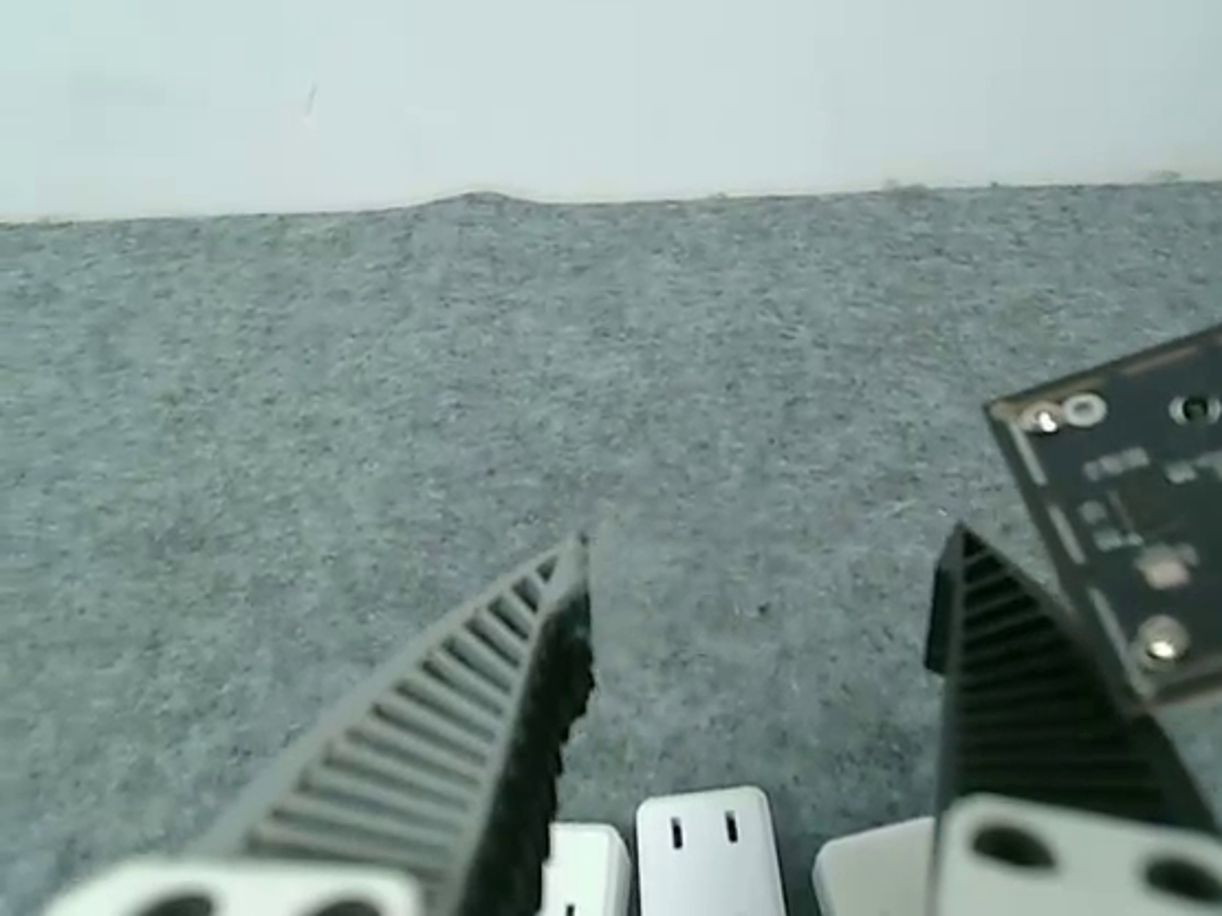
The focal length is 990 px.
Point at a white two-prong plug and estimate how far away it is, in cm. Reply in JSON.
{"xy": [707, 848], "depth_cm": 21.2}
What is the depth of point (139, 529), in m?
0.303
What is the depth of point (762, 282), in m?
0.395
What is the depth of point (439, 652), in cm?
10.1
